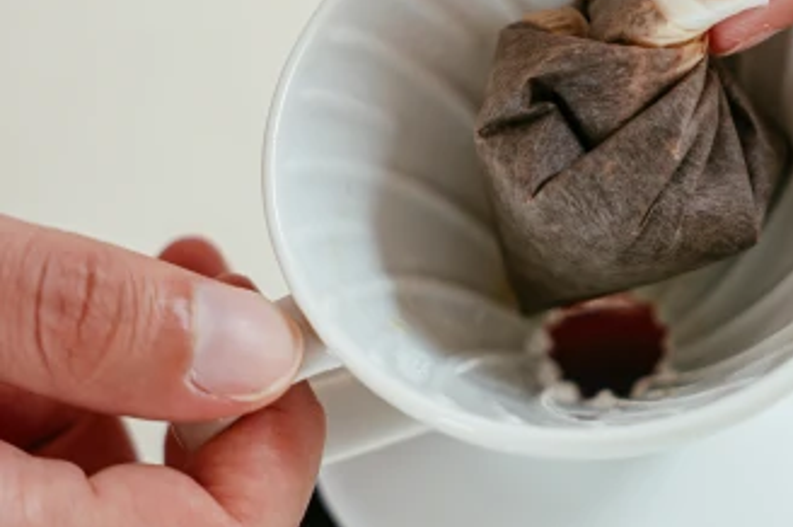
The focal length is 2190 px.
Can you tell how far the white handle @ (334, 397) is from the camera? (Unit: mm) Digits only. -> 380
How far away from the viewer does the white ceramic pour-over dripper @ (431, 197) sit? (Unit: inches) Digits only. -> 15.7
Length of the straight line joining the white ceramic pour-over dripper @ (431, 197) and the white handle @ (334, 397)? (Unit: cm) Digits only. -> 4.3
